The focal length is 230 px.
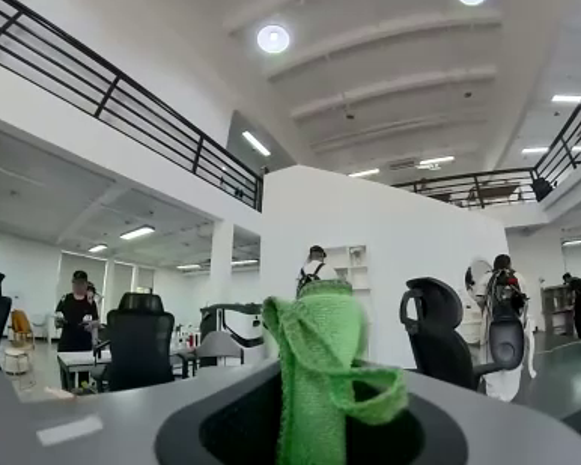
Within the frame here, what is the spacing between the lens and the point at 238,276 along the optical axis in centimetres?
635.9

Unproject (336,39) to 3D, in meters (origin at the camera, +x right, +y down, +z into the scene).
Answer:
(0.881, -4.246, 4.121)

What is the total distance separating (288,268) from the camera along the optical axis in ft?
12.029

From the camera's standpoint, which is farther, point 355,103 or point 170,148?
point 355,103

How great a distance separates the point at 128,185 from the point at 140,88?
131.9cm

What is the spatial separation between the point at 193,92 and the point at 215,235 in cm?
253.0

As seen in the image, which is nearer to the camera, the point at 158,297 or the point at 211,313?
the point at 158,297

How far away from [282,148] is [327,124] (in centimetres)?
173.3

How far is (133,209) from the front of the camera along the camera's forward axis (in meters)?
3.549

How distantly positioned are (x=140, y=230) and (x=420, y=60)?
22.529ft

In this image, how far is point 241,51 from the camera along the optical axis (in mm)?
4488

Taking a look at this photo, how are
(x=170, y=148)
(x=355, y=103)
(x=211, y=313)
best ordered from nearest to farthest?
(x=211, y=313) → (x=170, y=148) → (x=355, y=103)

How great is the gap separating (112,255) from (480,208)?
9248 millimetres

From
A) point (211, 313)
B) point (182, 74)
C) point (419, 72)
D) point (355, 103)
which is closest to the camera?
point (211, 313)

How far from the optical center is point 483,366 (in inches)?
30.87

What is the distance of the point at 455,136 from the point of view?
579.4cm

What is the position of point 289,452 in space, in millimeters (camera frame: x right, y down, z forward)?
(-3, 84, 65)

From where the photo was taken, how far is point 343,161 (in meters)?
7.995

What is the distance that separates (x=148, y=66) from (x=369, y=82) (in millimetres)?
4838

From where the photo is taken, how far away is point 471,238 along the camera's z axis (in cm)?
255.7

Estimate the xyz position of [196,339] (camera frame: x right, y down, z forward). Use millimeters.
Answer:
(-1283, 1396, 2758)

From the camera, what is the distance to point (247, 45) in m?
4.385

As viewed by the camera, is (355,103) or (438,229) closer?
(438,229)
